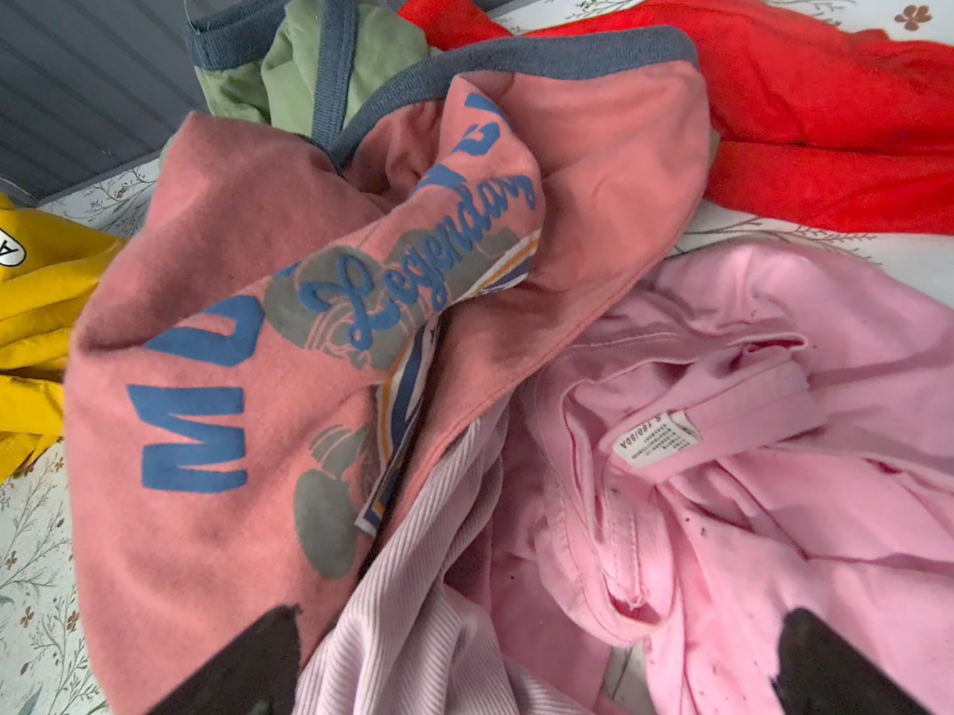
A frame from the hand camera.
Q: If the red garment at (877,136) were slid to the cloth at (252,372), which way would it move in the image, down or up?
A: Down.
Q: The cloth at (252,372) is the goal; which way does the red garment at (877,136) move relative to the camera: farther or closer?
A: Closer.
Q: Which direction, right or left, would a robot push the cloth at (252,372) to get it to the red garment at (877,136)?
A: Right.
